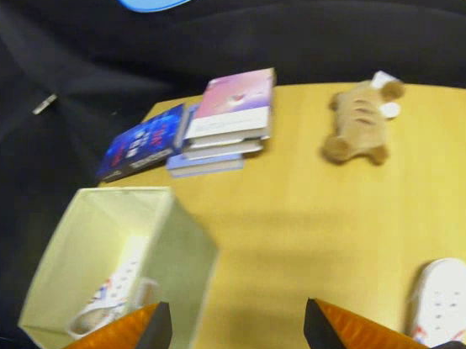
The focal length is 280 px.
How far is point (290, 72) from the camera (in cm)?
69.9
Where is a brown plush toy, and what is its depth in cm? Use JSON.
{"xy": [358, 140], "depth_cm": 42.2}
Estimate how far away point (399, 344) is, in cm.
8.2
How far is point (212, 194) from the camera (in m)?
0.526
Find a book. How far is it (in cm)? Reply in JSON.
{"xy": [182, 166], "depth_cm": 56.0}
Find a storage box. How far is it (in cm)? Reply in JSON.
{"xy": [115, 215], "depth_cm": 44.6}
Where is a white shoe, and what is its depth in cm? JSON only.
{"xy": [444, 293], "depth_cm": 24.6}
